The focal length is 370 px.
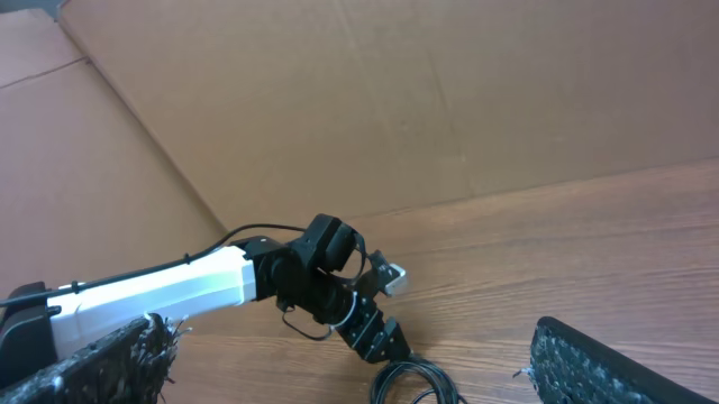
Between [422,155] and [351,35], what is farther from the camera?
[422,155]

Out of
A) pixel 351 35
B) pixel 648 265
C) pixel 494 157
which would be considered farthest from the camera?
pixel 494 157

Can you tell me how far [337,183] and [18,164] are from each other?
76.8cm

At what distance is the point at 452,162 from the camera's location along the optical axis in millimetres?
834

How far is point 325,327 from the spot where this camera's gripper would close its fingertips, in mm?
699

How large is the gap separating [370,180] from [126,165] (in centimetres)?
72.8

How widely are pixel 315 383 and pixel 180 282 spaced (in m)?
0.394

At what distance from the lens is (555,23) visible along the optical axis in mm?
608

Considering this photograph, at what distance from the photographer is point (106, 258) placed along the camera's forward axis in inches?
38.43

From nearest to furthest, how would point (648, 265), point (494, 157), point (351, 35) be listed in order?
point (648, 265) → point (351, 35) → point (494, 157)

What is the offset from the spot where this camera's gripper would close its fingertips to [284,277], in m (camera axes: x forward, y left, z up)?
(0.350, 0.087, -0.060)

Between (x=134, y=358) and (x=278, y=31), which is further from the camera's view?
(x=278, y=31)

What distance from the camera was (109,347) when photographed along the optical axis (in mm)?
71

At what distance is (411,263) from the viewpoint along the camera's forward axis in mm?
790

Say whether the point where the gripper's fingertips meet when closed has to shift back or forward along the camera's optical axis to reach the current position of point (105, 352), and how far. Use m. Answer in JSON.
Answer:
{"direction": "back", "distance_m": 0.025}

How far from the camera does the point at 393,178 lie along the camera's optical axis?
2.990 feet

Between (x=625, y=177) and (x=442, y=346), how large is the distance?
0.500m

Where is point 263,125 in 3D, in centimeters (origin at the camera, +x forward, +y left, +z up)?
(92.8, 23.7, 19.2)

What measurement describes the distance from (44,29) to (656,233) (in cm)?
146.4

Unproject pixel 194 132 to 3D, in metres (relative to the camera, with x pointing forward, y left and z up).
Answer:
(1.019, 0.453, 0.189)

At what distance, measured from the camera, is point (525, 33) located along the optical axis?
0.630 meters

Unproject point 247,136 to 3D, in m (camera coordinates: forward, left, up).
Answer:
(0.965, 0.288, 0.170)

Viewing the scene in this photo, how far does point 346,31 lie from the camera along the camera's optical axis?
720mm

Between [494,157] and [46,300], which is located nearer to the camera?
[46,300]

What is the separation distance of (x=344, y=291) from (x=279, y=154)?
22.03 inches

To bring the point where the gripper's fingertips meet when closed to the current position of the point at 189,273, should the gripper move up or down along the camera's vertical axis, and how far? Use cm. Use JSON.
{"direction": "down", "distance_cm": 4.2}

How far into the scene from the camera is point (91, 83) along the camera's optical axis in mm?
1036
